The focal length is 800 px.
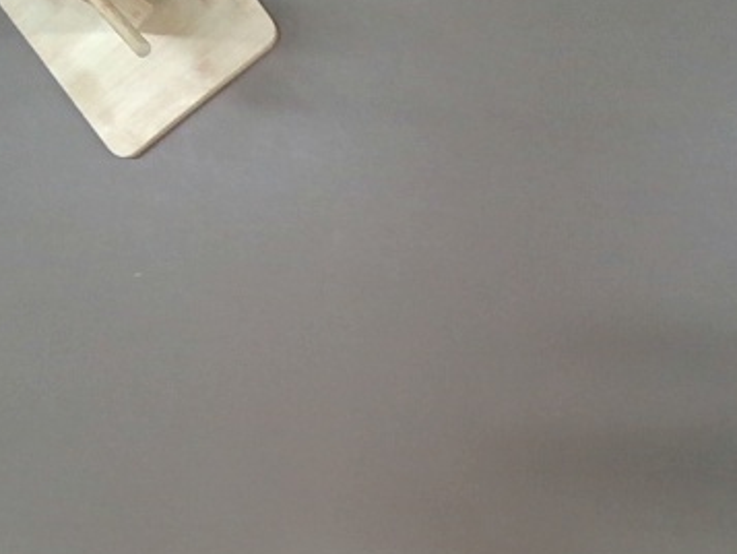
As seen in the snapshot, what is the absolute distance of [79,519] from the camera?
677 mm

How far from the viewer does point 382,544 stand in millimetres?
655

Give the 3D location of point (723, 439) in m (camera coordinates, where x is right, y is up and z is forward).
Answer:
(0.287, -0.131, 0.624)

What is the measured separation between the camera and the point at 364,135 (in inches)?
25.07

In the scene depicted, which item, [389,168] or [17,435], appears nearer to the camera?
[389,168]

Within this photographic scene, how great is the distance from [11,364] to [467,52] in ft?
1.471

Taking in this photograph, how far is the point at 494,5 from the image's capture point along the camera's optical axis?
62.2 centimetres

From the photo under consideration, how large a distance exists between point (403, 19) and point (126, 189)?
25.4cm

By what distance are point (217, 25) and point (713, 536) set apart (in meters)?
0.566

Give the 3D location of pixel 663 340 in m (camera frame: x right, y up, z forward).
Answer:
(0.235, -0.050, 0.624)

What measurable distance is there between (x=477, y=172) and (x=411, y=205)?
0.057 metres

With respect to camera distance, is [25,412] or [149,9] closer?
[149,9]

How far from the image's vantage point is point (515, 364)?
636 mm

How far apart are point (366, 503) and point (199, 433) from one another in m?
0.151

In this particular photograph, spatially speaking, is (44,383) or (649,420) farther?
(44,383)

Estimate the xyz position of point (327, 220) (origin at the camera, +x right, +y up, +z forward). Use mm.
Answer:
(-32, 44, 643)

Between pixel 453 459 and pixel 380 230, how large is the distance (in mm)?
195

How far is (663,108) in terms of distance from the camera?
615mm

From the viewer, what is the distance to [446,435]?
0.644 m

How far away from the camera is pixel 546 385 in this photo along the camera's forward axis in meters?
0.635

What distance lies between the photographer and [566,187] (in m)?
0.625
